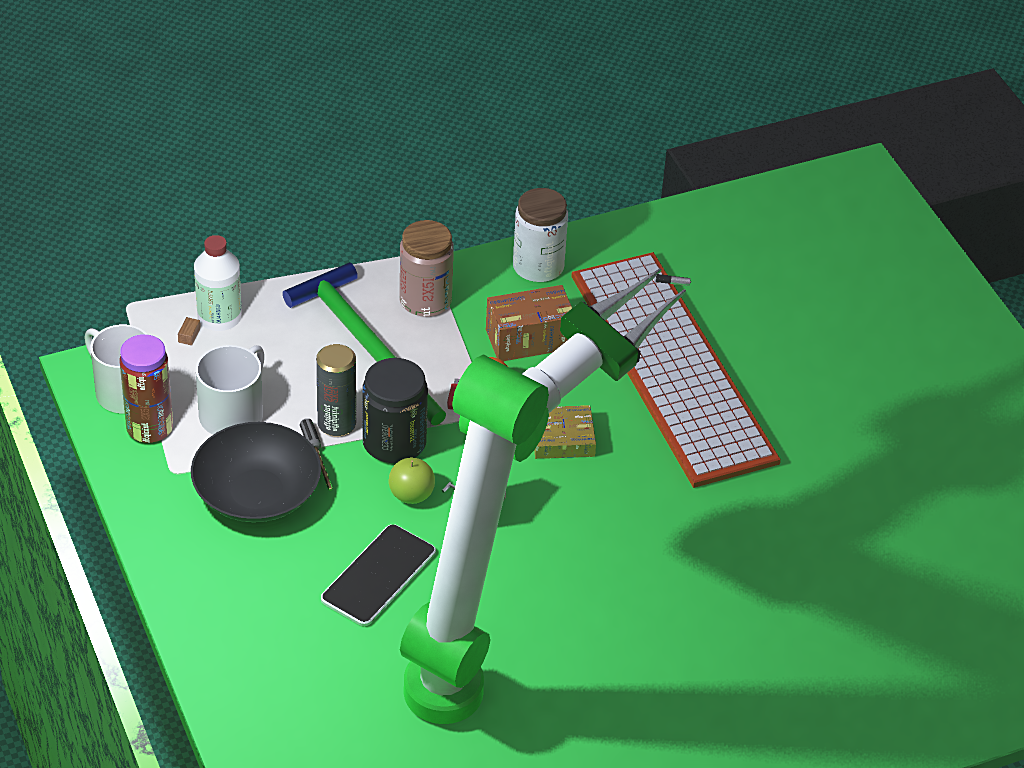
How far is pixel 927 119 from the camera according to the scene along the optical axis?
4.724 metres

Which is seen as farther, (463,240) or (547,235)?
(463,240)

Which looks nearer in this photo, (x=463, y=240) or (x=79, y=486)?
(x=79, y=486)

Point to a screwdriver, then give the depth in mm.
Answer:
(315, 441), 3476 mm

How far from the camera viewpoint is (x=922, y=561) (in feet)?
11.154

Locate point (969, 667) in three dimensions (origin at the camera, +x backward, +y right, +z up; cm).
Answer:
(-328.1, 58.4, -36.2)

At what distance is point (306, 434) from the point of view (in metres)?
3.487

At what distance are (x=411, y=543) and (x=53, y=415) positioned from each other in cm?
129.4

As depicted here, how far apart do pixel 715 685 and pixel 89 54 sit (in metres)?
2.439

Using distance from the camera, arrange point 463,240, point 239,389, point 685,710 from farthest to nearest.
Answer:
point 463,240 > point 239,389 > point 685,710

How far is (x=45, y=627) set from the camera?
3247 millimetres

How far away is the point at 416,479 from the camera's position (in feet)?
11.134

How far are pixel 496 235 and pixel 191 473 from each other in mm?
1548

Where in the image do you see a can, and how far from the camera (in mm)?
[336, 390], 3436 mm

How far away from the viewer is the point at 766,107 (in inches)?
201.86

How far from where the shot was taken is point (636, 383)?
3587 millimetres

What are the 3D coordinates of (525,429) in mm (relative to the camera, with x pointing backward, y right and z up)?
(-2940, 15, -52)

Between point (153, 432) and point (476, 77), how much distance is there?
1867 mm

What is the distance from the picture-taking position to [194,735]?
315.8cm
